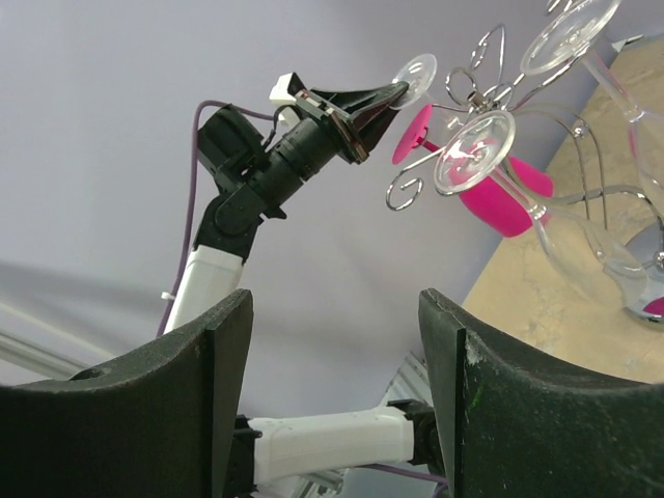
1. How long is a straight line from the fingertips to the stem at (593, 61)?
Approx. 255 mm
